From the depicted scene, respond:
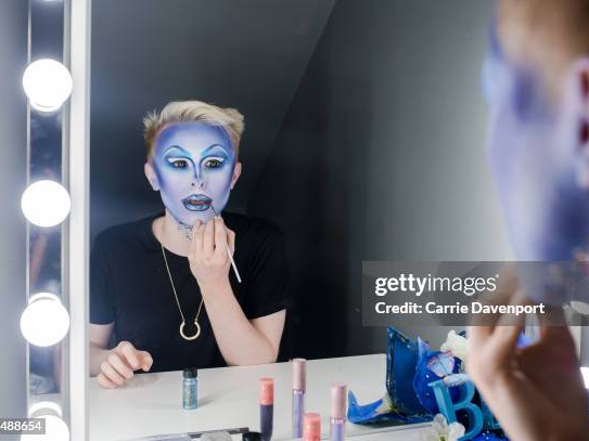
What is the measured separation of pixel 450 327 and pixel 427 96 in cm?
38

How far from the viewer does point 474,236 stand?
0.85m

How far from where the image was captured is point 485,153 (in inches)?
31.9

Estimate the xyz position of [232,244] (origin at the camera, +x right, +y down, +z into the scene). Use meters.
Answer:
(-0.10, 0.04, 0.89)

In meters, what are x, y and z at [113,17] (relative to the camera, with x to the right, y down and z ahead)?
(-0.27, -0.31, 0.82)

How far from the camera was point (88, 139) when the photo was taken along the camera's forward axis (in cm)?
72

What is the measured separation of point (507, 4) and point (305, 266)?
50cm

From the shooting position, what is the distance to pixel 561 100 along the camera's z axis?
2.25 ft

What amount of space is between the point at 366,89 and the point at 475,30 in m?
0.19

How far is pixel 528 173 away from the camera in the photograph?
0.74 metres

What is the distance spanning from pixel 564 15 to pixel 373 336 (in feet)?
1.76

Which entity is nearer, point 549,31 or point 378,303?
point 549,31

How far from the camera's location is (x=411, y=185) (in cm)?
91

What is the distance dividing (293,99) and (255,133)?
0.30ft

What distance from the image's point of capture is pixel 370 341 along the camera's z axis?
89cm

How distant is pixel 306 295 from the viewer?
93 cm

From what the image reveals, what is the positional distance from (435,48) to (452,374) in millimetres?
525

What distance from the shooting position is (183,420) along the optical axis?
0.85 m

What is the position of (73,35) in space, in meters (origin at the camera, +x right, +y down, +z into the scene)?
(-0.28, -0.24, 0.71)

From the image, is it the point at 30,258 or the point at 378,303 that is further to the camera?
the point at 378,303
